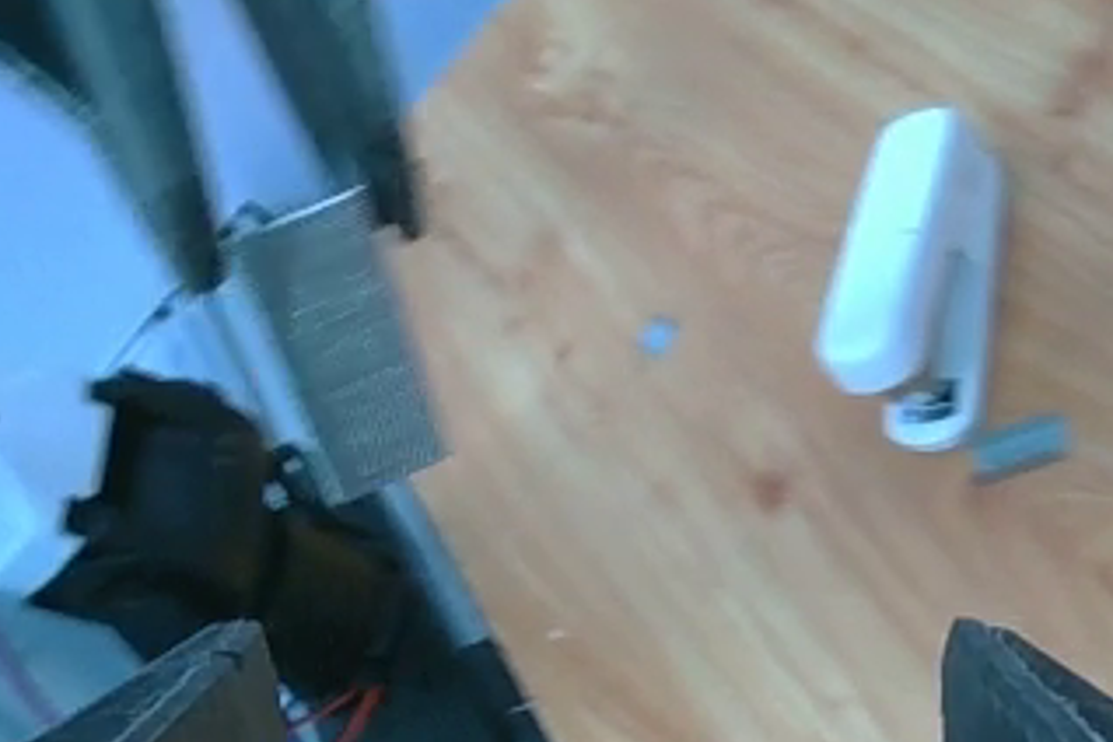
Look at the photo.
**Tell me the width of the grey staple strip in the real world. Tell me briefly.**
It's about 11mm across.

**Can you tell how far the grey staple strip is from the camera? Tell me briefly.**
About 134mm.

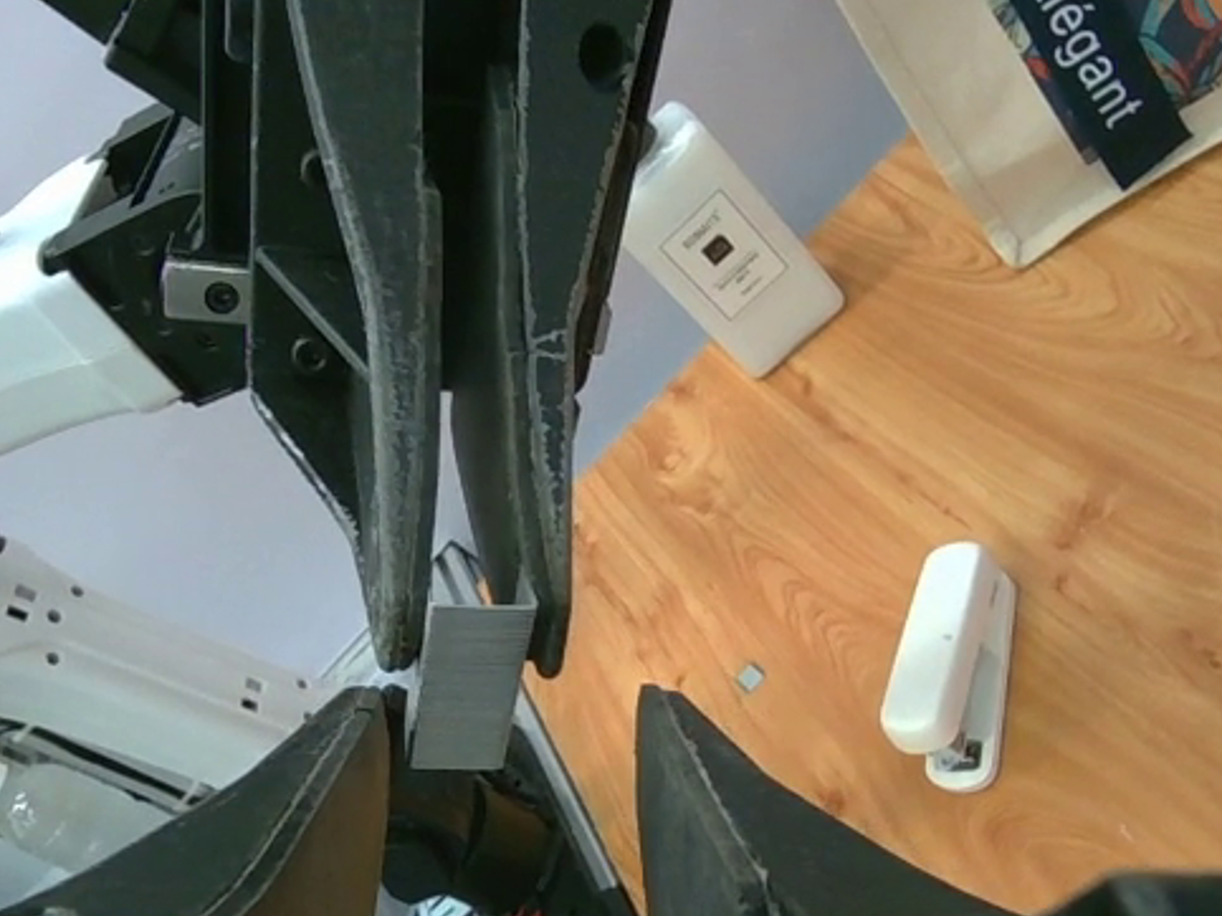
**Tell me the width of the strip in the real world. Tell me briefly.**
It's about 13mm across.

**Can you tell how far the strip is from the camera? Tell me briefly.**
About 132mm.

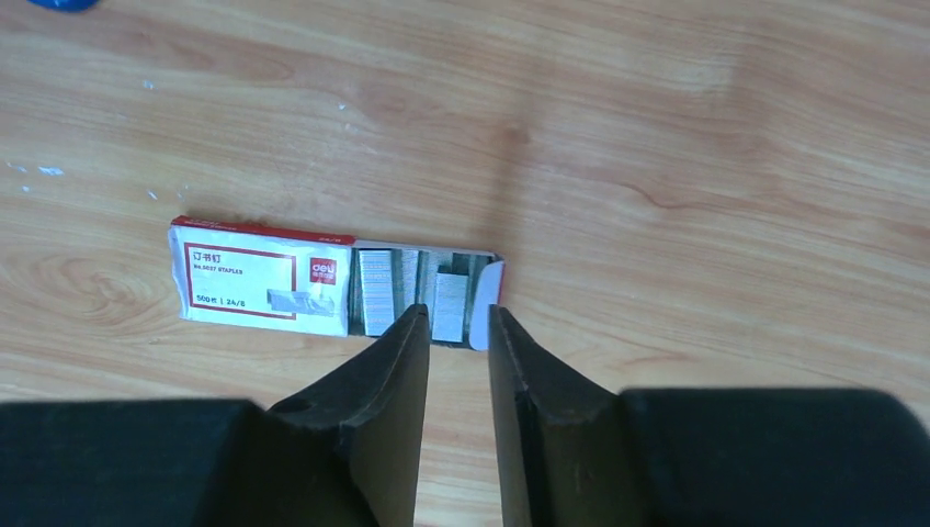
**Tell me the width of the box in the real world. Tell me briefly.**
It's about 40mm across.

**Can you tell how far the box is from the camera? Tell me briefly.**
About 177mm.

